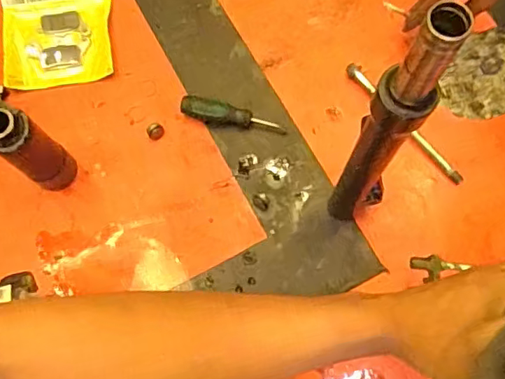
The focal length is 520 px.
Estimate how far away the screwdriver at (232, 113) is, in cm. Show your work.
Edge pixels: (180, 105), (287, 132)
True size across the view: about 13.9 cm
Size in the image = sqrt((287 - 180)^2 + (132 - 105)^2) = 110 px
Distance = focal length * true size / size in the image = 520 * 13.9 / 110 = 65.7 cm
